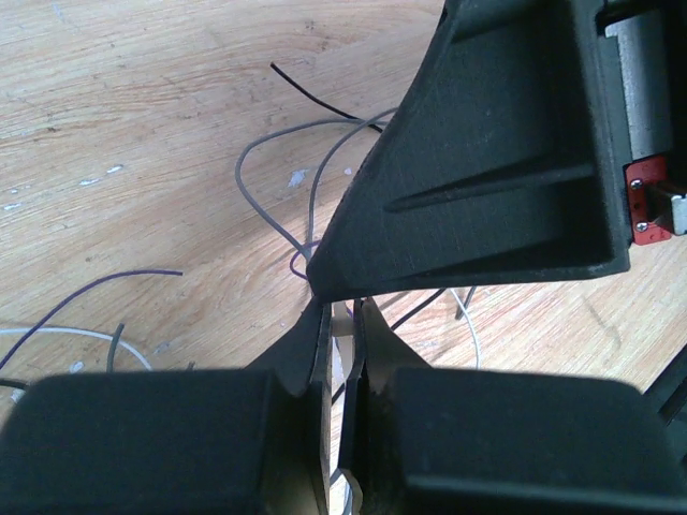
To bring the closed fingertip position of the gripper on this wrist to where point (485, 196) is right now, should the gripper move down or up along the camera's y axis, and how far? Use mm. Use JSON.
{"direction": "up", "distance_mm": 33}

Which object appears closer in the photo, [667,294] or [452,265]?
[452,265]

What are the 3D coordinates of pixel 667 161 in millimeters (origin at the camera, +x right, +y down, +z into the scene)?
(70, -21, 90)

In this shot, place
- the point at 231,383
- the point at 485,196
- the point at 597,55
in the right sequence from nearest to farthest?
1. the point at 231,383
2. the point at 597,55
3. the point at 485,196

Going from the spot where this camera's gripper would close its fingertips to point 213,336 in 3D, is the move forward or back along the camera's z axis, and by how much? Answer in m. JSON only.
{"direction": "forward", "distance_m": 0.075}

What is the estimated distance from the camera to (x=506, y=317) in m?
0.28

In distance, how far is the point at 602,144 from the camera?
0.08 m

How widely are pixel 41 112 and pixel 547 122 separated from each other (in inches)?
10.59

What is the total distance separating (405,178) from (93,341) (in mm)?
185

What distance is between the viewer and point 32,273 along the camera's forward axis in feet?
0.69

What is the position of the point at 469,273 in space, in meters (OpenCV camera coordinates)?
(0.032, 0.004, 0.106)

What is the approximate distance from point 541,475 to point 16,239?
0.857 feet

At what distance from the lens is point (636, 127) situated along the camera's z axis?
0.09 metres

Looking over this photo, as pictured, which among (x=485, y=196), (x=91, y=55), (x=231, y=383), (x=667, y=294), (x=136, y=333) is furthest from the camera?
(x=667, y=294)

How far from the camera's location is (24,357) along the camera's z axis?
199 millimetres

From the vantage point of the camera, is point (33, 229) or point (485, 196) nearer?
point (485, 196)

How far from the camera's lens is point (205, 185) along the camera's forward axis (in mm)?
251

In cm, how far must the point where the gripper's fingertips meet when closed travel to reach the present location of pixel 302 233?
11.4

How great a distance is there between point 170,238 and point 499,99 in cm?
19.6

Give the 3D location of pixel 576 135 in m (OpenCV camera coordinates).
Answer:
(0.049, -0.026, 0.088)

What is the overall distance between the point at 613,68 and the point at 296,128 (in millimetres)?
219

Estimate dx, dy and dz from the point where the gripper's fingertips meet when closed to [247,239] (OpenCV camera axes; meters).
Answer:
(-0.050, -0.029, 0.097)

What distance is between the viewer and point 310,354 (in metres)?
0.09

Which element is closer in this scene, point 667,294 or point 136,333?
point 136,333

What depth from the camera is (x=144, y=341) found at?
21.5 centimetres

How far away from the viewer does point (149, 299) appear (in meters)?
0.22

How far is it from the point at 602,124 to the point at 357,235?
61 millimetres
